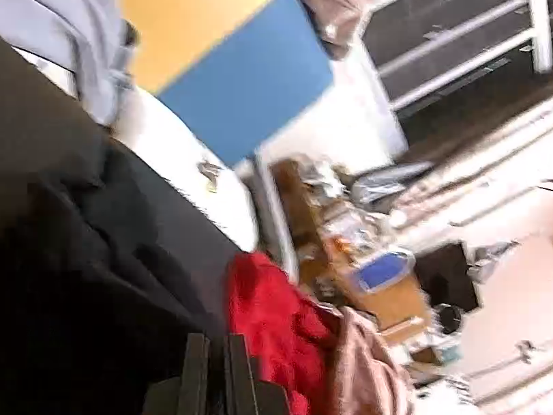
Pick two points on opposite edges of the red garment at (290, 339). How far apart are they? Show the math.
Actual size ≈ 25.4 cm
Edge pixels: (230, 266), (326, 381)
Apparent size = √((326 − 230)² + (381 − 266)²) = 150 px
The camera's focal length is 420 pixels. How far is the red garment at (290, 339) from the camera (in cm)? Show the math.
Depth = focal length × actual size ÷ apparent size = 420 × 25.4 ÷ 150 = 71.1 cm
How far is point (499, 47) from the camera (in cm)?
149.7
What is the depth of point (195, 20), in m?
0.966
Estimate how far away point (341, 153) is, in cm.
180.8
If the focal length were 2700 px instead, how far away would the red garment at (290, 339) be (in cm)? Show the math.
Depth = focal length × actual size ÷ apparent size = 2700 × 25.4 ÷ 150 = 457.2 cm
